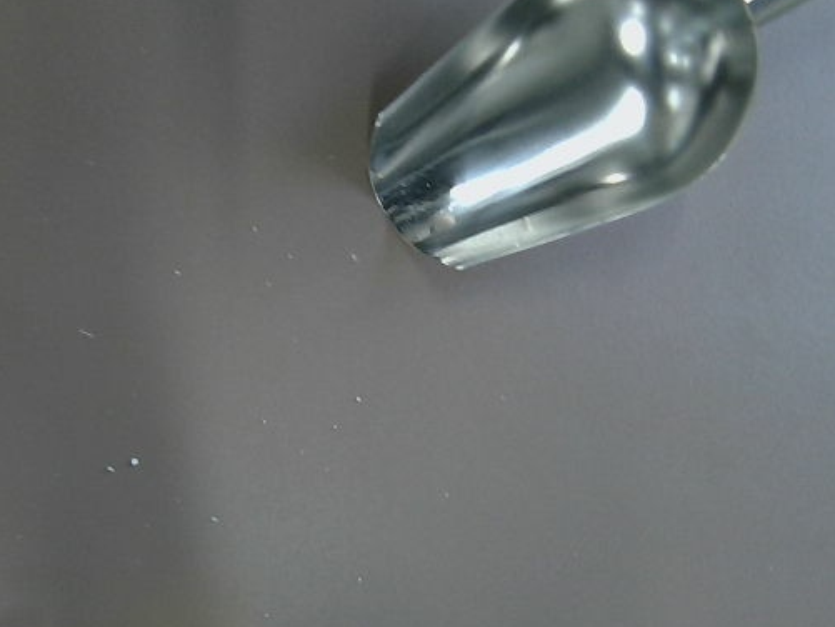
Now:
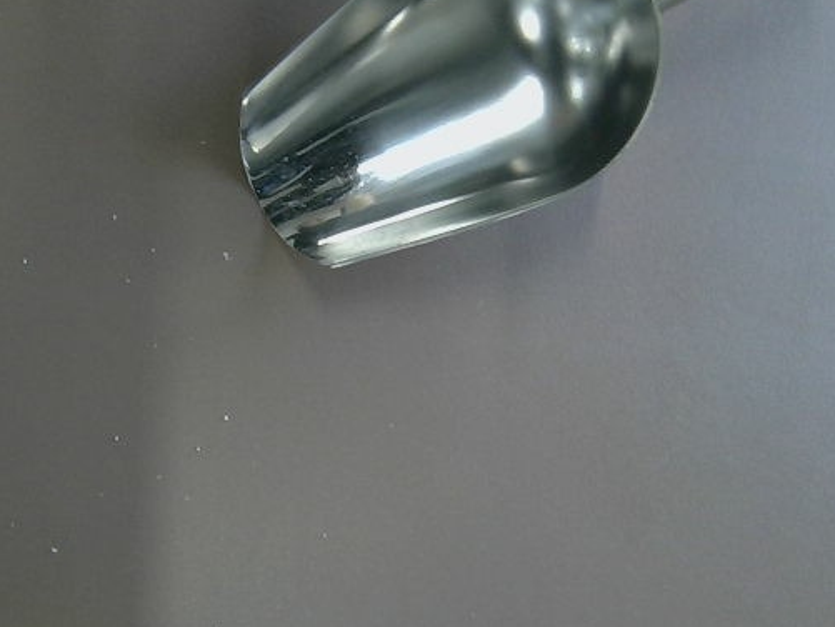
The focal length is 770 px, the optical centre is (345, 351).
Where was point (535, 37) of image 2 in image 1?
[638, 53]
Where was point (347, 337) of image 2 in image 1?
[462, 324]
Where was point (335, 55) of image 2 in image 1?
[457, 79]
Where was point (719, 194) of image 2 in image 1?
[794, 178]
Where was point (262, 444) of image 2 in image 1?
[390, 421]
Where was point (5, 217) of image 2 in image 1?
[158, 234]
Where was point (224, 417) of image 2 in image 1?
[356, 399]
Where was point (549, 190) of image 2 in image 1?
[651, 192]
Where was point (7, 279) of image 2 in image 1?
[163, 289]
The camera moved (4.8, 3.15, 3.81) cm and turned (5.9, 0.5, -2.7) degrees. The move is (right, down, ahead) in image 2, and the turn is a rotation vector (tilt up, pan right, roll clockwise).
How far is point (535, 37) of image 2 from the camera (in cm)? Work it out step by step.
Match in image 1: (638, 53)
Lens distortion: small
With the camera's turn undone = (638, 53) rotated by (-5.9, -0.5, 2.7) degrees = (632, 155)
Shift in y = 155 − 37 = 118 px
Pixels from centre = 155 − 351 = -196 px
Depth = (focal length × move down − pixels from centre × move ahead) / shift = (770 × 3.15 − (-196) × 3.81) / 118 = (2425.5 − (-746.76)) / 118 = 3172.26 / 118 = 26.9 cm
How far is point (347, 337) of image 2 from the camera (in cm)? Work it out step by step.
Match in image 1: (462, 324)
Lens distortion: small
With the camera's turn undone = (462, 324) rotated by (-5.9, -0.5, 2.7) degrees = (455, 409)
Shift in x = 455 − 347 = 108 px
Pixels from centre = 455 − 345 = 110 px
Depth = (focal length × move right − pixels from centre × move ahead) / shift = (770 × 4.8 − 110 × 3.81) / 108 = (3696 − 419.1) / 108 = 3276.9 / 108 = 30.3 cm
